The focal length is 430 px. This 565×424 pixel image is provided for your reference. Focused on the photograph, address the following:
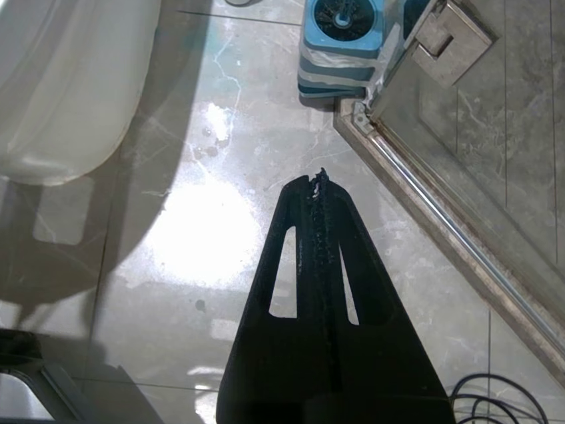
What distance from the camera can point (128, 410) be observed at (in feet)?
1.924

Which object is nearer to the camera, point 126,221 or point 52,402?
point 52,402

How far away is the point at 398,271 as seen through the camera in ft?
2.098

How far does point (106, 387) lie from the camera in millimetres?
591

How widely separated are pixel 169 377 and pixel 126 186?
286 millimetres

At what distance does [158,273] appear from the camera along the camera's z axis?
628mm

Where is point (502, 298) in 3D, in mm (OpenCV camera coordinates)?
(305, 120, 603)

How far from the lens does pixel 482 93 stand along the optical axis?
0.462 m

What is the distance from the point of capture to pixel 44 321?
606 millimetres

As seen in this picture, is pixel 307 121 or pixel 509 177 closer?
pixel 509 177

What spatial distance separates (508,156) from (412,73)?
5.57 inches

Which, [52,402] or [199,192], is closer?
[52,402]

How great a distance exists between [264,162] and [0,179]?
40.2cm

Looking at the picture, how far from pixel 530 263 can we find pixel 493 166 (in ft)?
0.467

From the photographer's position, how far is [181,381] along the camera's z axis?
0.597m

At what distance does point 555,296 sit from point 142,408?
0.569 meters

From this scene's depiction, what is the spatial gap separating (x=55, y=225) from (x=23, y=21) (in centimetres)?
48.5

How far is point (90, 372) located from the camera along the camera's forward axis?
59.5 centimetres

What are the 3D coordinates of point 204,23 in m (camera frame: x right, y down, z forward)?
(-0.130, -0.315, 0.721)

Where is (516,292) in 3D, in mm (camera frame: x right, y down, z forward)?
(318, 109, 589)

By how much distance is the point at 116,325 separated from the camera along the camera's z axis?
61.0 cm
